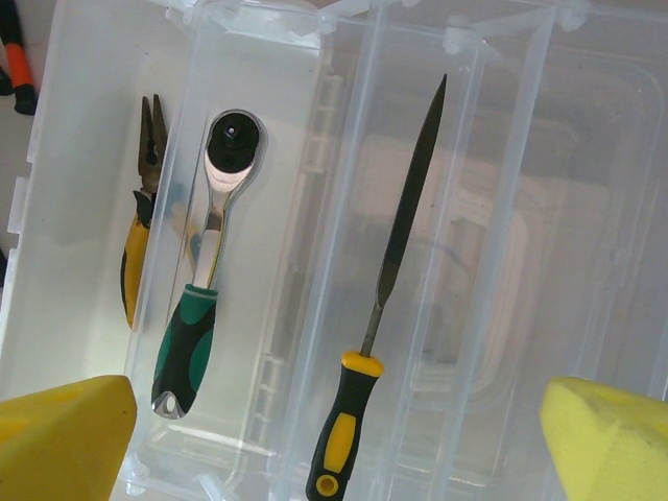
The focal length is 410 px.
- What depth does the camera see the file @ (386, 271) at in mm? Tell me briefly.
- I'd estimate 163mm.
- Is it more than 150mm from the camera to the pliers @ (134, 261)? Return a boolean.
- True
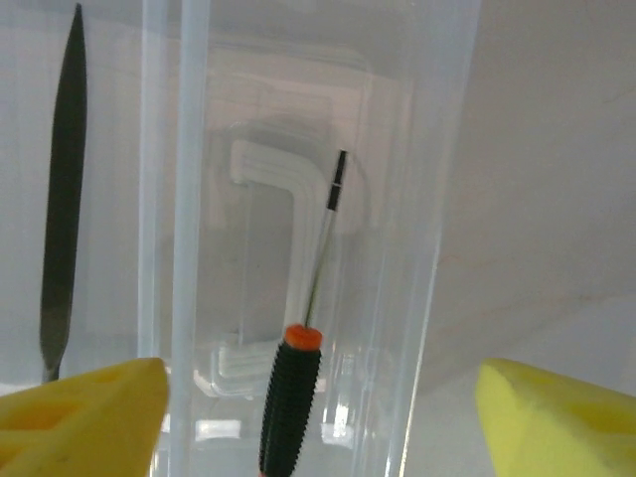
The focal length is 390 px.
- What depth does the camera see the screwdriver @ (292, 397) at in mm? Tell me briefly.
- I'd estimate 109mm.
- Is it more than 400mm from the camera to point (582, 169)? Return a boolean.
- False
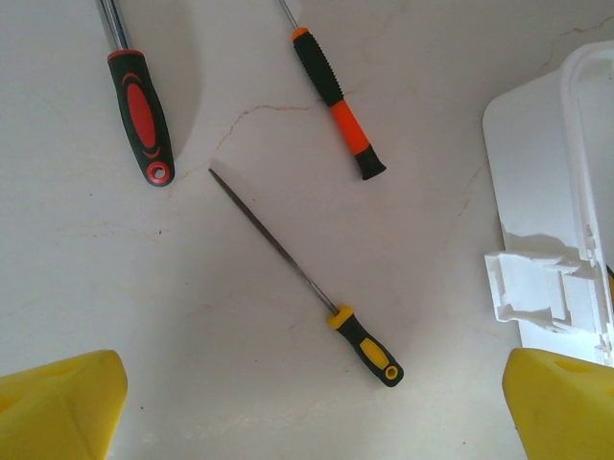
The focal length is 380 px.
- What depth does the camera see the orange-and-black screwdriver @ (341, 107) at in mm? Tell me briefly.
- I'd estimate 219mm.
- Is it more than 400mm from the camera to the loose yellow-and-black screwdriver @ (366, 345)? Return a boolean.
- False
